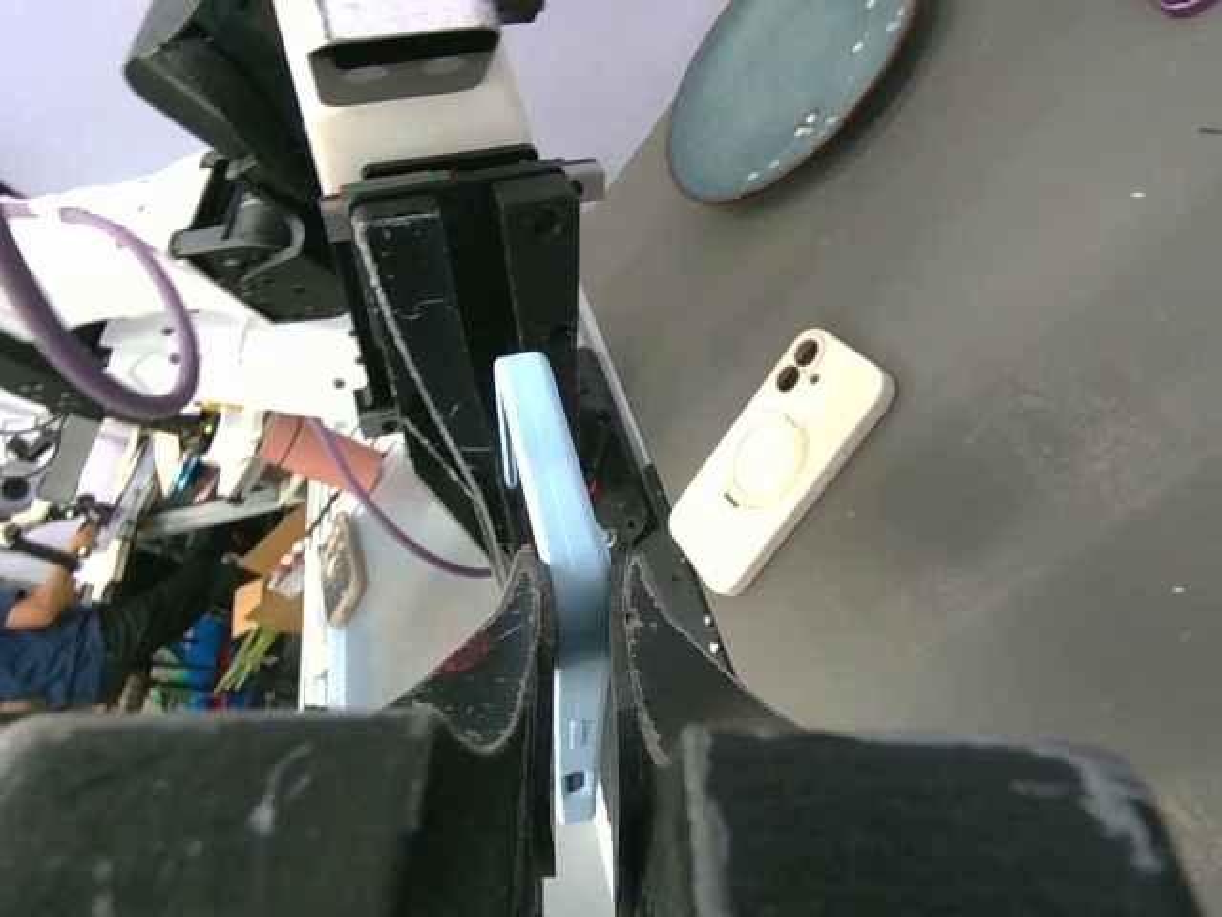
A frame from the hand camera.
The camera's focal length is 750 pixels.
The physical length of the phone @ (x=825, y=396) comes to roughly 15.1 cm.
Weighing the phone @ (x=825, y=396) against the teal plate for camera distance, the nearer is the phone.
